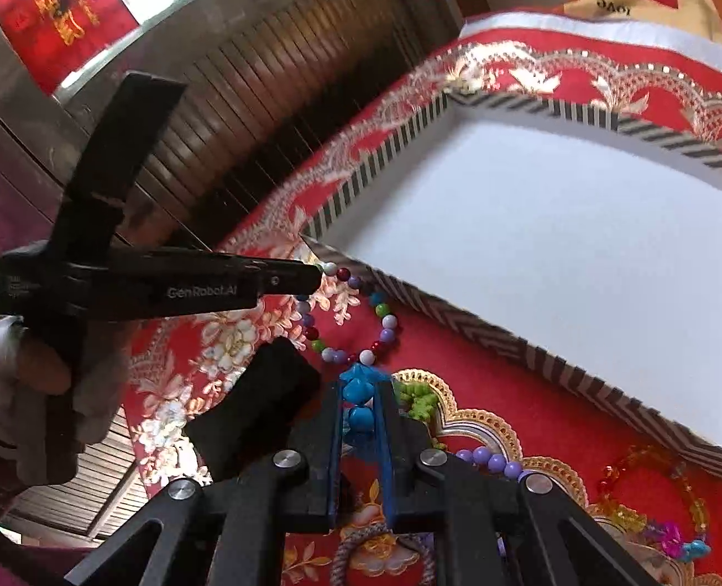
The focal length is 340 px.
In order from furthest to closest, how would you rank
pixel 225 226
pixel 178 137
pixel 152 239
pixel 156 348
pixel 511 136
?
pixel 225 226 → pixel 152 239 → pixel 178 137 → pixel 156 348 → pixel 511 136

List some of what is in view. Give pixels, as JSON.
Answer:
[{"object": "blue bead strand", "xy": [359, 395]}]

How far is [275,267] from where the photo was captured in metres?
0.182

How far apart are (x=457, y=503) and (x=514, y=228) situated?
20.3 cm

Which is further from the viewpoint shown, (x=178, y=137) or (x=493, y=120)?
(x=178, y=137)

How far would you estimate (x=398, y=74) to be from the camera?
589 mm

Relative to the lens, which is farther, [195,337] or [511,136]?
[195,337]

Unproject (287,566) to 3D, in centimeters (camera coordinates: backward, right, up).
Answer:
(-15.3, -4.3, -16.4)

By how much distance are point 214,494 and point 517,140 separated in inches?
13.08

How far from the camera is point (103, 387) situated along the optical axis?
4.79 inches

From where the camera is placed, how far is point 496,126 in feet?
0.962

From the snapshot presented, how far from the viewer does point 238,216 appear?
1.697 feet

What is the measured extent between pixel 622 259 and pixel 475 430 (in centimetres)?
14.2

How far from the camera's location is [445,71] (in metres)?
0.404

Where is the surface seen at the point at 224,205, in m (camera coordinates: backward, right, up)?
(-0.495, -0.214, 0.140)

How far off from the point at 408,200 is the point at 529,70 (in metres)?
0.255

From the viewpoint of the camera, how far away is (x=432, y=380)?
0.622ft

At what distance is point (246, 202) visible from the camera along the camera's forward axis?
1.695ft
